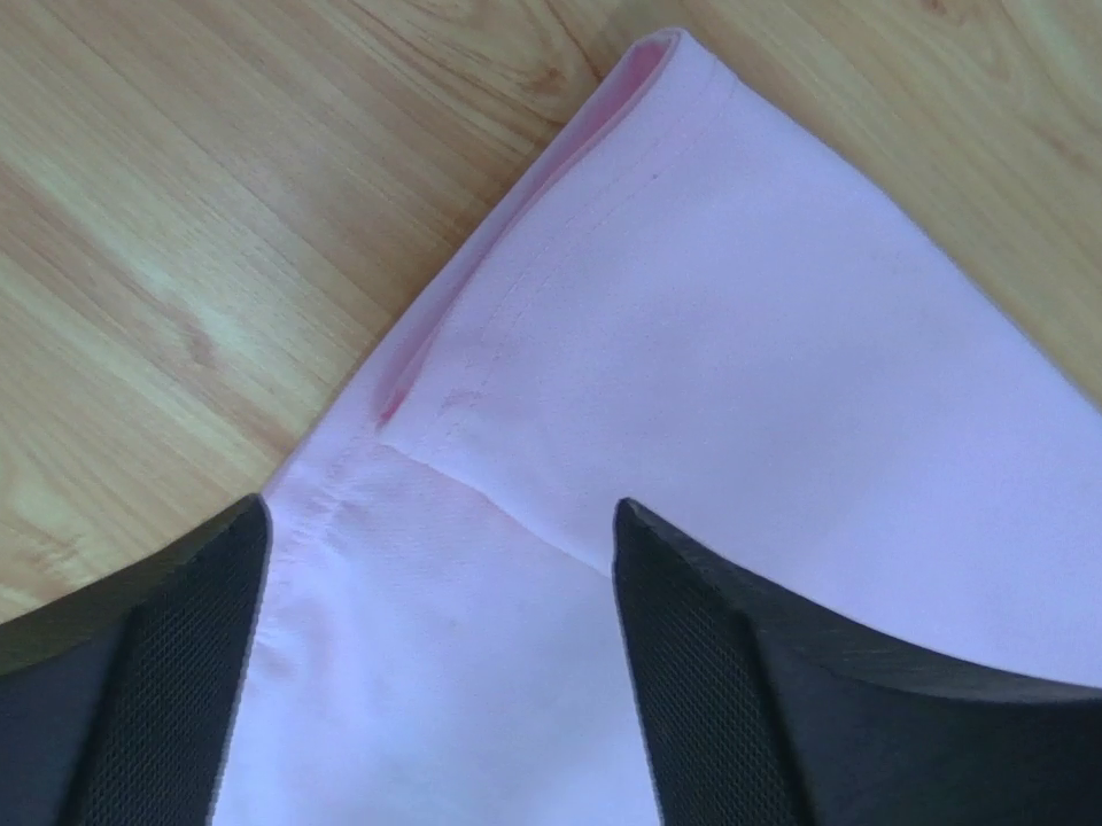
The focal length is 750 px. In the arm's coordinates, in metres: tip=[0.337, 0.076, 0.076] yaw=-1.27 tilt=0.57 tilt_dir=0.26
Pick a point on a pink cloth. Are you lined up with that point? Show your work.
Pink cloth: pixel (700, 342)
Spot straight below the gripper: (435, 416)
Gap right in the image ~ 0.074 m
Gap up in the image ~ 0.022 m
Image right, in the arm's axes = (cos(yaw), sin(yaw)) = (cos(-1.27), sin(-1.27)) = (0.296, -0.955)
Image up, in the arm's axes = (-sin(yaw), cos(yaw)) = (0.955, 0.296)
Move = gap right * image right + gap up * image up = 0.074 * (0.296, -0.955) + 0.022 * (0.955, 0.296) = (0.043, -0.064) m
Target = tip + move = (0.337, 0.076) + (0.043, -0.064) = (0.380, 0.012) m
Length of the move = sqrt(0.043**2 + (-0.064)**2) = 0.077 m
Lined up (within 0.02 m)? 0.077 >= 0.02, so no
